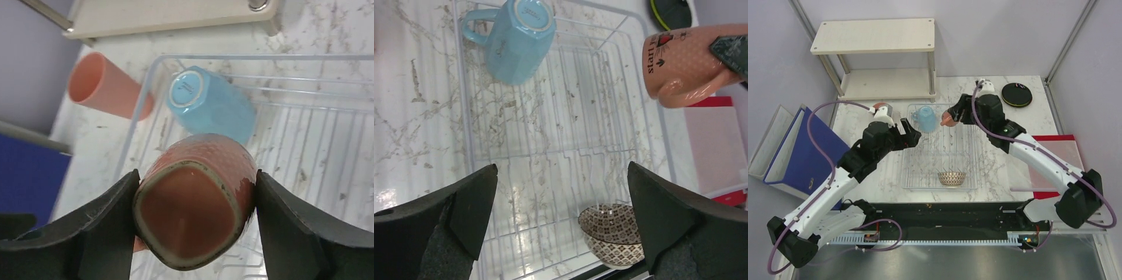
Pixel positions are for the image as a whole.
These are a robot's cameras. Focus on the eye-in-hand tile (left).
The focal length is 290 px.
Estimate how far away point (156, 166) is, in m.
0.132
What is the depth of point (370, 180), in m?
0.324
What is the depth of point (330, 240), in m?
0.064
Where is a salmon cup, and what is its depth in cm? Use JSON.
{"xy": [192, 216], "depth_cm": 12.1}
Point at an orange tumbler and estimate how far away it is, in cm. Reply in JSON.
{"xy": [103, 87], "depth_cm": 42.5}
